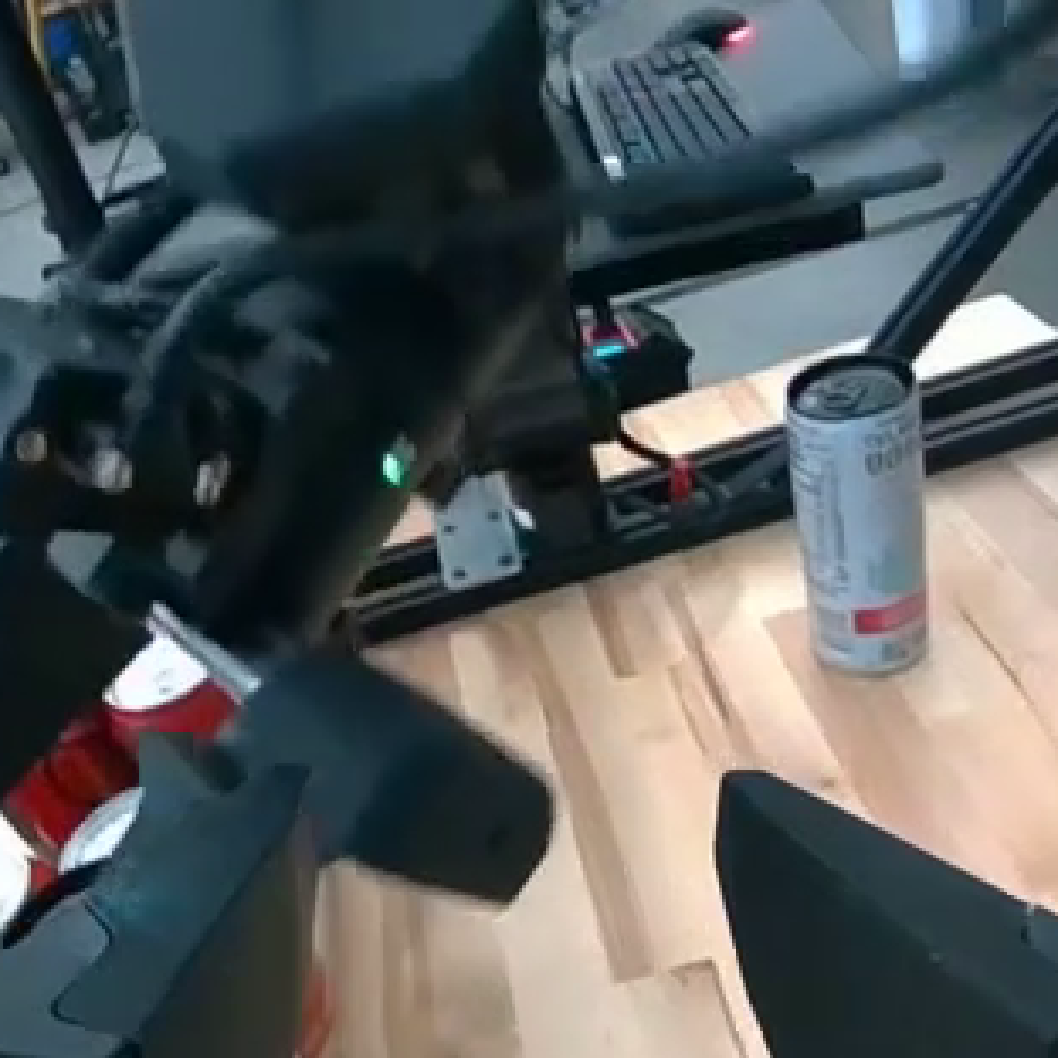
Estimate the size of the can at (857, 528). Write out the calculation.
True size ≈ 15.7 cm
Opposite edges: (852, 358), (863, 673)
Size in the image = √((863 - 852)² + (673 - 358)²) = 315 px
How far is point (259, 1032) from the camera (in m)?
0.081
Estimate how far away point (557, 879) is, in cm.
52.0
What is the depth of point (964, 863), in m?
0.464
